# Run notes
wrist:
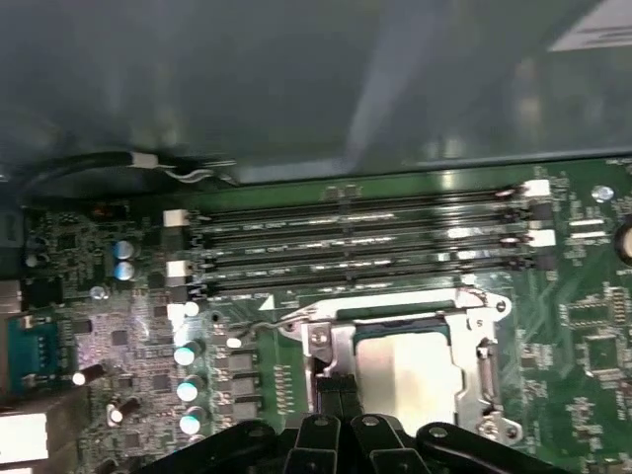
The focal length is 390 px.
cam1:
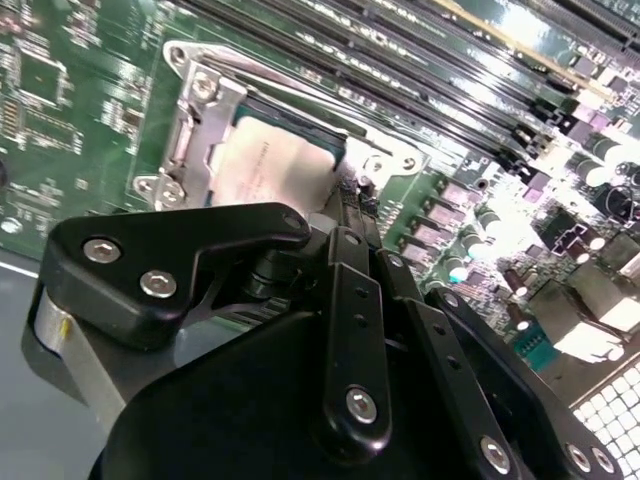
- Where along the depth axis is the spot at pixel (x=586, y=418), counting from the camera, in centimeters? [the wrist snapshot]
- I'd say 17.4 cm.
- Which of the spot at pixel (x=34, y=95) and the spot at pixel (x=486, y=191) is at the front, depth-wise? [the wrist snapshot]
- The spot at pixel (x=34, y=95) is closer to the camera.
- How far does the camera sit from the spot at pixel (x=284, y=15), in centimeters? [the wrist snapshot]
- 6.1 cm from the camera.
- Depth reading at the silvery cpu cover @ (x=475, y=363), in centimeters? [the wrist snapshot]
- I'd estimate 16.7 cm.
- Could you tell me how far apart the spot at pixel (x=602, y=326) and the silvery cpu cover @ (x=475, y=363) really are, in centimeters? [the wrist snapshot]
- ~6.3 cm
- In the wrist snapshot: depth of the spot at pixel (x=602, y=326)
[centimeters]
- Estimated at 17.5 cm.
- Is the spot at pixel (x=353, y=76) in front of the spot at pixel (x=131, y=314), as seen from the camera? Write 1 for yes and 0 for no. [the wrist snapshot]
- 1
